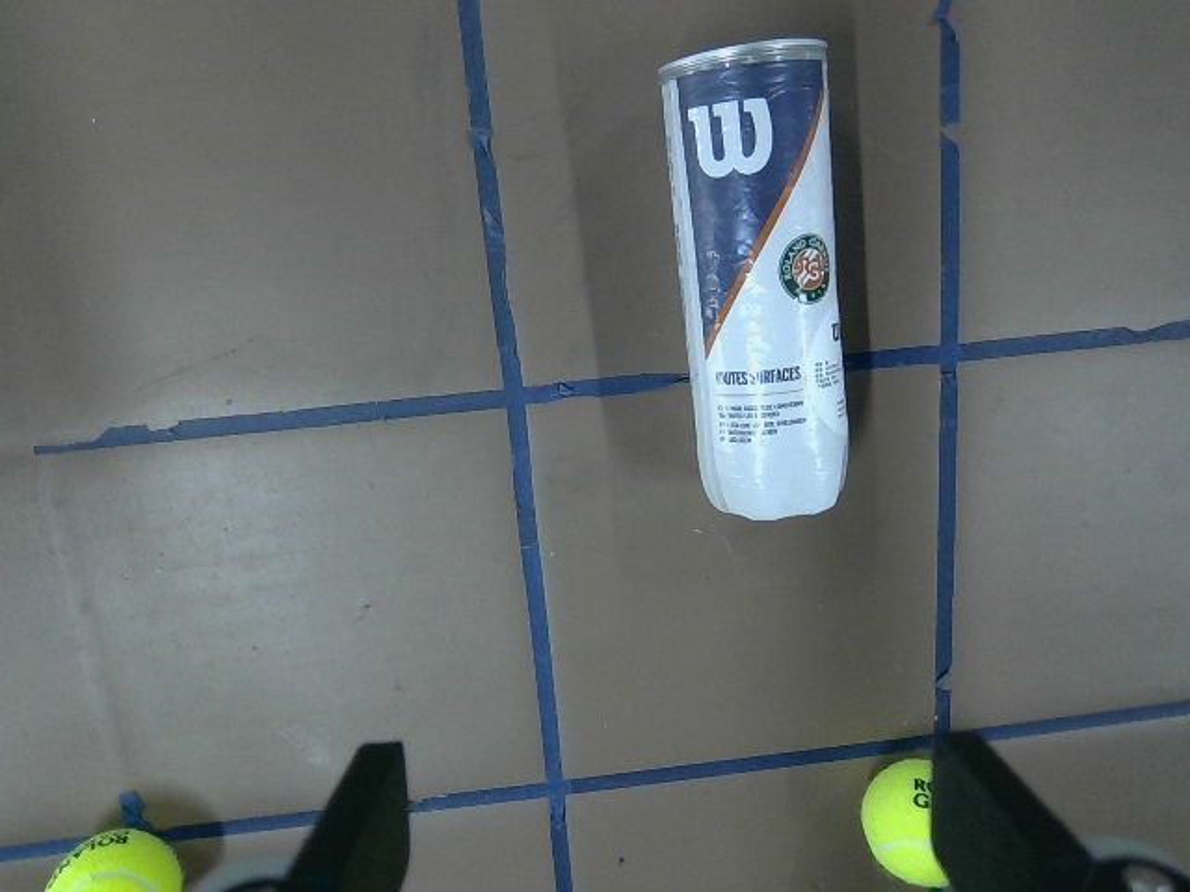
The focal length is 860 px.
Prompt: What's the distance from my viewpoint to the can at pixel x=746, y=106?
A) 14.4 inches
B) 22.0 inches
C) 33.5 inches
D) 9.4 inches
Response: A) 14.4 inches

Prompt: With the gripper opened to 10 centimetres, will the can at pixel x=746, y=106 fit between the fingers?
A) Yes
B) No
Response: A) Yes

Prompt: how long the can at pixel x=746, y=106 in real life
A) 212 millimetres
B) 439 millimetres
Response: A) 212 millimetres

